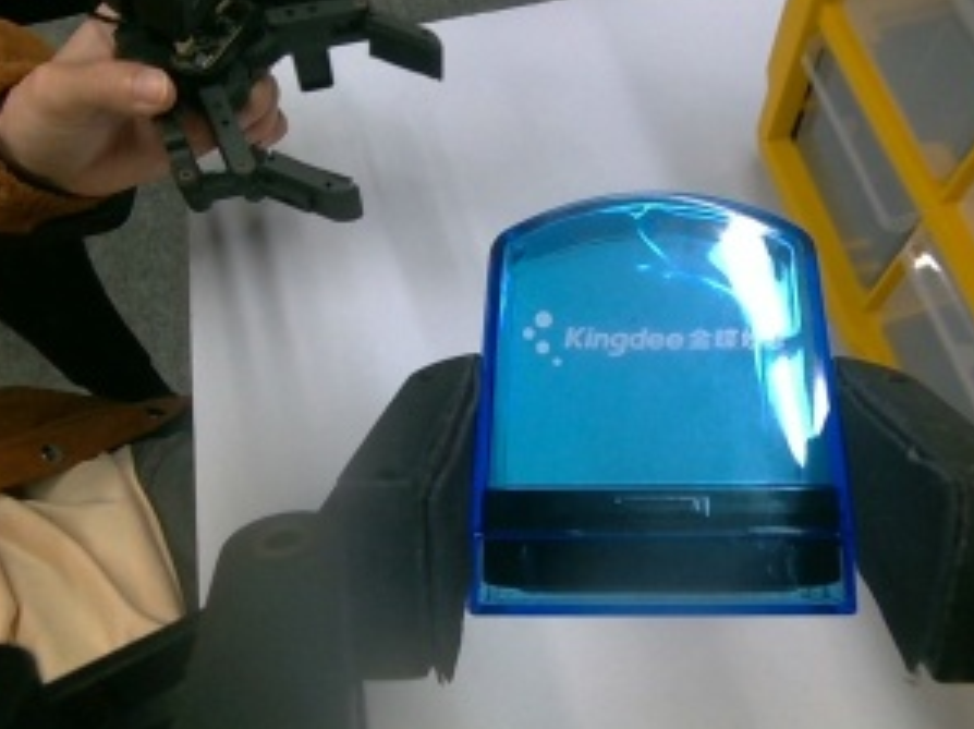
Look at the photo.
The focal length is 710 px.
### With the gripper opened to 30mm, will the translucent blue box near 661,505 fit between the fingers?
No

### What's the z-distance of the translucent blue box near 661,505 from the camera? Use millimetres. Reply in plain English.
Roughly 84mm from the viewpoint.

